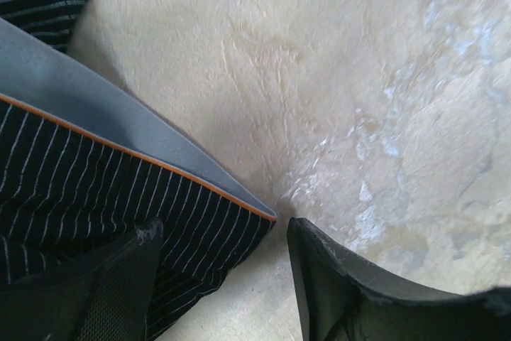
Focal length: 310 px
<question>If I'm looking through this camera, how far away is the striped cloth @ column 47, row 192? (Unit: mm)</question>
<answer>136</answer>
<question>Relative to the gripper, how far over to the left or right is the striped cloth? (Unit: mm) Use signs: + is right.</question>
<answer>-83</answer>
